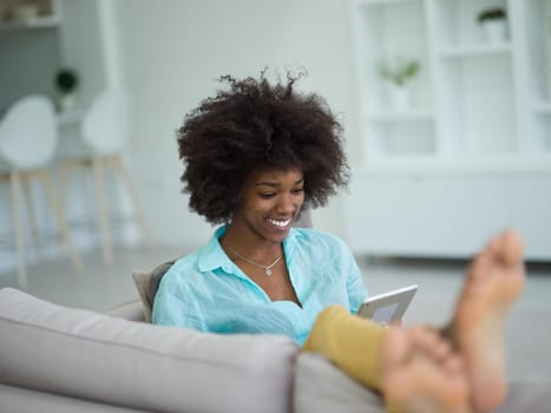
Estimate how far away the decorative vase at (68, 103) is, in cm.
639.5
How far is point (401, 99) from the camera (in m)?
5.22
